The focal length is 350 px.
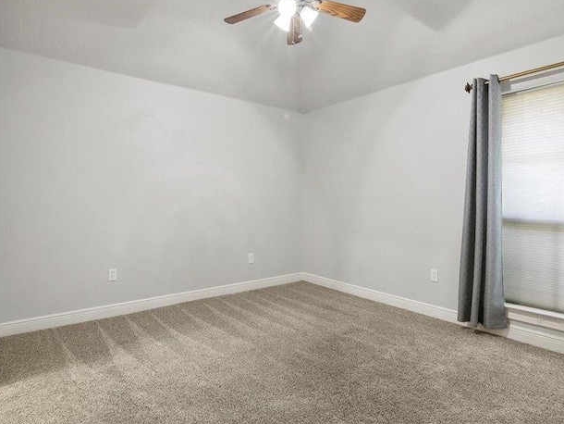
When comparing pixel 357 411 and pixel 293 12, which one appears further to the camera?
pixel 293 12

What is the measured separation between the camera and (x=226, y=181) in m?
4.12

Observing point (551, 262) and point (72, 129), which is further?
point (72, 129)

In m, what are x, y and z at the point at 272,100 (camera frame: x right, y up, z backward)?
(-0.12, 1.42, -4.40)

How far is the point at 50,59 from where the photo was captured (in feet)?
9.85

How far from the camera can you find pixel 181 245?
3788 mm

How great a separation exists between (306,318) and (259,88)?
2669 mm

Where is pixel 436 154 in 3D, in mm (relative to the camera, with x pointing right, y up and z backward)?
(1478, 551, -3289)

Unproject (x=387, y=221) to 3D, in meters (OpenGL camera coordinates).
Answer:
(1.16, -0.11, -3.77)

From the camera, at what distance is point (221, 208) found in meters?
4.08

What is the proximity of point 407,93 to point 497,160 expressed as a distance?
1.21m

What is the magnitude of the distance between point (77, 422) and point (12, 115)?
2.46m

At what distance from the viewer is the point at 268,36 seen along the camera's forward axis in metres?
3.49

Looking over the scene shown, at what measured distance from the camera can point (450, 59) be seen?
10.0ft

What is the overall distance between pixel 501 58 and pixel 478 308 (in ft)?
6.75

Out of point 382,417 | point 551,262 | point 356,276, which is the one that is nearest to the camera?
point 382,417

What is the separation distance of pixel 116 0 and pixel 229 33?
1001 millimetres

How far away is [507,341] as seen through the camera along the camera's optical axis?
108 inches

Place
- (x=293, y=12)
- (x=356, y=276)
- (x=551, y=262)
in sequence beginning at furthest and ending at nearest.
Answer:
(x=356, y=276)
(x=551, y=262)
(x=293, y=12)

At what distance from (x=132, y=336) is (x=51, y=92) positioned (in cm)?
221

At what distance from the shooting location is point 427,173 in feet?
11.1

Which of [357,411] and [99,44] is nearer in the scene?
[357,411]

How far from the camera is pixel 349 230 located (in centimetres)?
419
